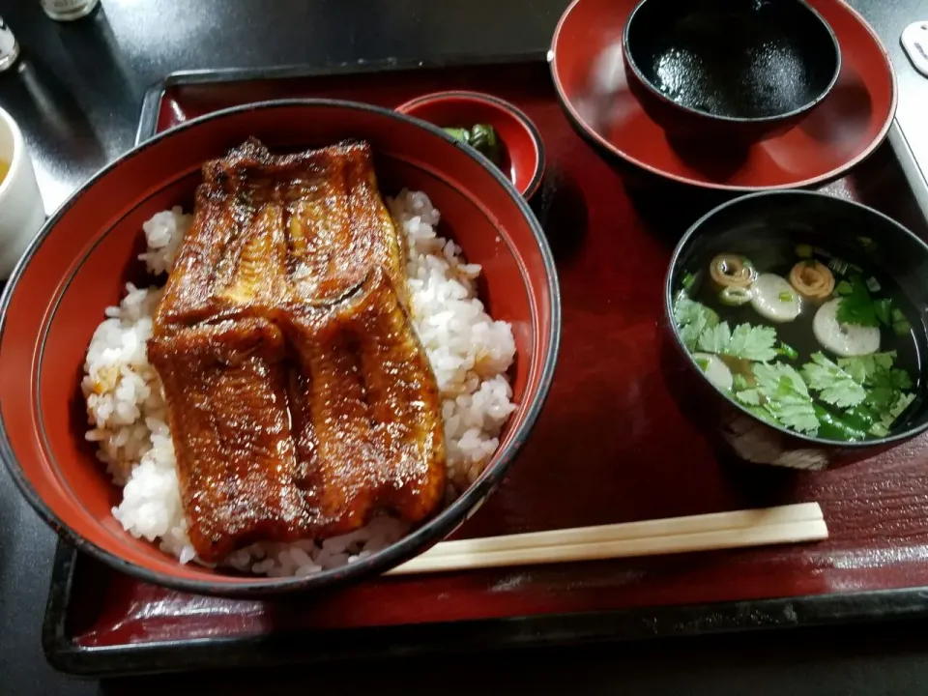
What distance is there between the rice bowl seen at x=148, y=428 and the red lacquer pickle dish seen at x=487, y=131 in centimeters?
20.7 centimetres.
Before I do anything, I need to know how wide the grilled eel fillet is. Measure in centimeters.
9.6 centimetres.
Do you know how wide the rice bowl seen at x=148, y=428 is in centimeters?
16.5 centimetres.
Does the clear soup broth have a width larger than 6 centimetres?
Yes.
